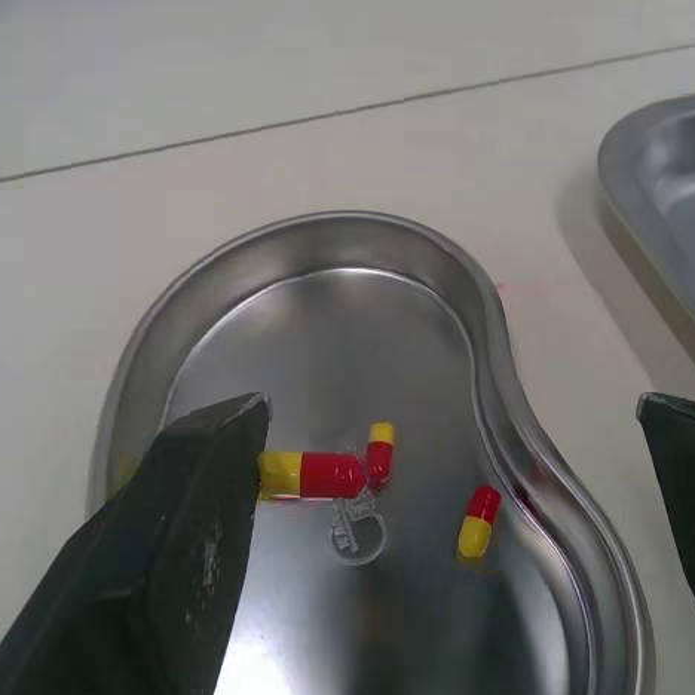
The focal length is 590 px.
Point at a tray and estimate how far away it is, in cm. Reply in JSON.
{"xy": [355, 318], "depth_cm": 19.0}
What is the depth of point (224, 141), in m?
0.257
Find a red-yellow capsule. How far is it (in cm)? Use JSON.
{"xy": [484, 504], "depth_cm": 15.0}
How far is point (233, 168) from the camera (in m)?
0.245
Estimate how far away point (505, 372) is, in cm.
15.5
